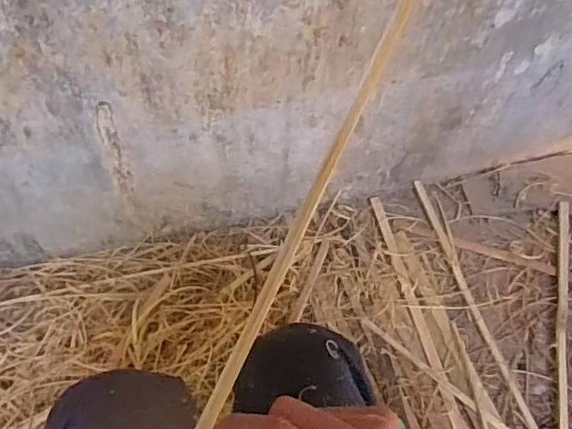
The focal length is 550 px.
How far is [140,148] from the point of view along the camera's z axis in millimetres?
886

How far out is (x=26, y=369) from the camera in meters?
0.91

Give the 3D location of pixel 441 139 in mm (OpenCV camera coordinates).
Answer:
(309, -147, 1095)

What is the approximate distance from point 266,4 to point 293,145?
0.29 metres

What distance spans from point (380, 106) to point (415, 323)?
1.317 feet

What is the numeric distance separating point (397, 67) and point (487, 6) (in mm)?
158

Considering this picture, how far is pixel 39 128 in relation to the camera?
797mm

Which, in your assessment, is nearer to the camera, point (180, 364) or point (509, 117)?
point (180, 364)

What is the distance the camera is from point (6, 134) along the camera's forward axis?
790 mm

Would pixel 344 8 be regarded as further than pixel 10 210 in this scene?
No

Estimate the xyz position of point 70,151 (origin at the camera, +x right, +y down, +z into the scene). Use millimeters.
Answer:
(-330, -96, 850)

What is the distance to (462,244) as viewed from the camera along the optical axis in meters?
1.13

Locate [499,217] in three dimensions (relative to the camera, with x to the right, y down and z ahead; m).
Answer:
(0.455, 0.008, 1.166)

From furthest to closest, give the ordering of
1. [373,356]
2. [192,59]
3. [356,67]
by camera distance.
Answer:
[373,356]
[356,67]
[192,59]

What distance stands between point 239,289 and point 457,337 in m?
0.41

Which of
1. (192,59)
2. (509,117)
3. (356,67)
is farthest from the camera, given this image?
(509,117)

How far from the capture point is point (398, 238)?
3.664ft

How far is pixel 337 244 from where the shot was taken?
1084 mm

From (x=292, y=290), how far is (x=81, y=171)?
41.7 cm

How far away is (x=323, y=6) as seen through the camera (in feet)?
2.51

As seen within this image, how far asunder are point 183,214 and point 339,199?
1.066 ft

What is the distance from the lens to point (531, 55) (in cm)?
96.9

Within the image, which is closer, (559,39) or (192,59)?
(192,59)
